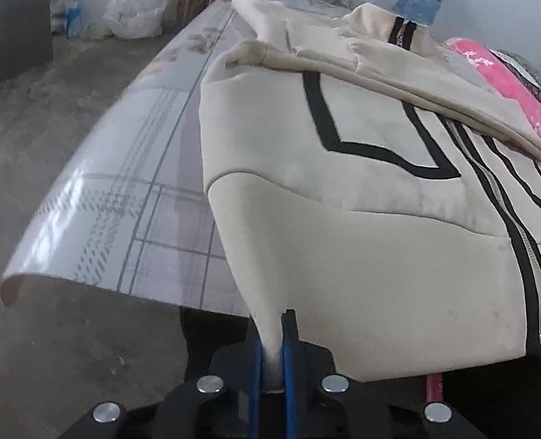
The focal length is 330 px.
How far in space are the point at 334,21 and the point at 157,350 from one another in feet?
2.173

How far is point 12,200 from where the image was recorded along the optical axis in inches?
26.08

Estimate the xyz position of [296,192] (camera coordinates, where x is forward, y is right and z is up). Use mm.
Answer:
(175, 14, 14)

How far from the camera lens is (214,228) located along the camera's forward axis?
159 mm

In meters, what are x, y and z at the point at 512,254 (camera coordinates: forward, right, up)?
(0.189, 0.171, -0.022)

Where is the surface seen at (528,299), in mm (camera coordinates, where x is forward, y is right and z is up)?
(169, 175, -51)

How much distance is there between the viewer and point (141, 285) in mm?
132

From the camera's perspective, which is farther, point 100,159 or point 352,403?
point 100,159

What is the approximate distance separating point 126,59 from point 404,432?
4.909 ft

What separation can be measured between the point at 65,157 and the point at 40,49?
2.379 ft

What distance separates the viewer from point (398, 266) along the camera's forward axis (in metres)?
0.162

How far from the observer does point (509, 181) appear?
26.8 centimetres

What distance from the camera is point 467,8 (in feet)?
5.153

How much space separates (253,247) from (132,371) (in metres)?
0.549

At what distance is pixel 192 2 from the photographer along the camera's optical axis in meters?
1.507

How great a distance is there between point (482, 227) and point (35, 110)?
1.232 metres

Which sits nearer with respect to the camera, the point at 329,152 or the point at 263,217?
the point at 263,217

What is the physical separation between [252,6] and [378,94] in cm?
19.9

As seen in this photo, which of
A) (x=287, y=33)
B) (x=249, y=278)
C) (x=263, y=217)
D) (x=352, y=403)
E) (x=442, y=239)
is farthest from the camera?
(x=287, y=33)

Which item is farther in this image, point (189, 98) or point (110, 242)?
point (189, 98)

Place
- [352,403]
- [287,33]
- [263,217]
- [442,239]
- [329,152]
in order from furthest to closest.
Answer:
[287,33]
[329,152]
[442,239]
[263,217]
[352,403]

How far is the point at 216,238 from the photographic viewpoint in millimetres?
155

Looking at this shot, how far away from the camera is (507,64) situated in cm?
72.5
